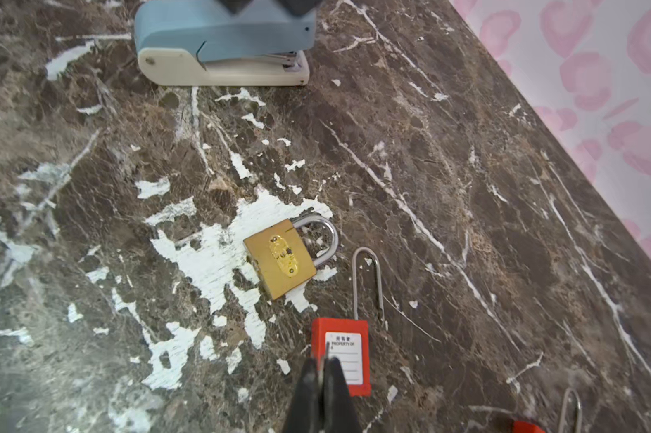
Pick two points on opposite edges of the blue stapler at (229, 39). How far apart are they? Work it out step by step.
Physical size ≈ 14.2 cm
Edges: (134, 39), (313, 39)
Size in pixels = 313 - 134 = 179 px
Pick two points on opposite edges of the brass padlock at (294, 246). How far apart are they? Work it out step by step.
Physical size ≈ 4.7 cm
Edges: (282, 221), (310, 278)
Size in pixels = √((310 - 282)² + (278 - 221)²) = 64 px
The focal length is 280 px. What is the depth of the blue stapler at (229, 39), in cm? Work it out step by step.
Distance = focal length · physical size / size in pixels = 280 · 14.2 / 179 = 22.2 cm
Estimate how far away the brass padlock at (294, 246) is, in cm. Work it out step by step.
Distance = focal length · physical size / size in pixels = 280 · 4.7 / 64 = 20.6 cm
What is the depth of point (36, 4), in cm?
23.9
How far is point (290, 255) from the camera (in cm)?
20.9
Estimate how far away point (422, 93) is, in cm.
34.8
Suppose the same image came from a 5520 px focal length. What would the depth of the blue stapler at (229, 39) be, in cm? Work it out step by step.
Distance = focal length · physical size / size in pixels = 5520 · 14.2 / 179 = 437.9 cm
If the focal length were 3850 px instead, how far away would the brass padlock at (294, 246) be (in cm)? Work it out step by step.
Distance = focal length · physical size / size in pixels = 3850 · 4.7 / 64 = 282.7 cm
